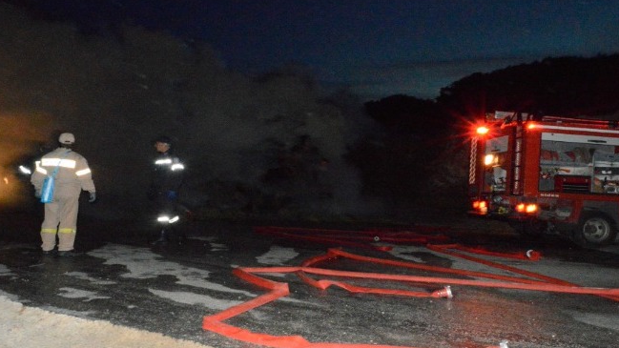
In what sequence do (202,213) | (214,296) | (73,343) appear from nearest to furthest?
(73,343), (214,296), (202,213)

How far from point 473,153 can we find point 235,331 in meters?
9.69

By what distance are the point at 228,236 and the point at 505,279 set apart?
4.82 metres

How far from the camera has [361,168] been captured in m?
18.9

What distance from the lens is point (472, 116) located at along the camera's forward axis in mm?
30345

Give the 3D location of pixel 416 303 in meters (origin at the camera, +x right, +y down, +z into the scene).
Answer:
(0.98, 1.19, 5.08)

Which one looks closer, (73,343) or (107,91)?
(73,343)

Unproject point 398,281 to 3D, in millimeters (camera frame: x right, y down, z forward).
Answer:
(978, 1188, 6091)

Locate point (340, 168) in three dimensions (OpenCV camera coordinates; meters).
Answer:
(0.86, -0.16, 15.65)

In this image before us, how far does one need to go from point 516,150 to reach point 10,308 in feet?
29.9

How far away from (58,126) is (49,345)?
11460 millimetres

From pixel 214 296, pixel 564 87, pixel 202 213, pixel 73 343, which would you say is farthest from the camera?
pixel 564 87

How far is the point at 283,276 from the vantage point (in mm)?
6057

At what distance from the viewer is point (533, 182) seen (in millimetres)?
10430

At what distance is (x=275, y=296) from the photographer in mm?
4944

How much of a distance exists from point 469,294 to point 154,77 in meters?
11.3

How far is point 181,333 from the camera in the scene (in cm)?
385

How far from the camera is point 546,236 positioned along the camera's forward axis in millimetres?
12654

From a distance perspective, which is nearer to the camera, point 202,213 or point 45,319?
point 45,319

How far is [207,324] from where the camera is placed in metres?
3.95

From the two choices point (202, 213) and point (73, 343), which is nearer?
point (73, 343)

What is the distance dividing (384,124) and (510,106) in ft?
23.2

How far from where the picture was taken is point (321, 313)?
4591 mm
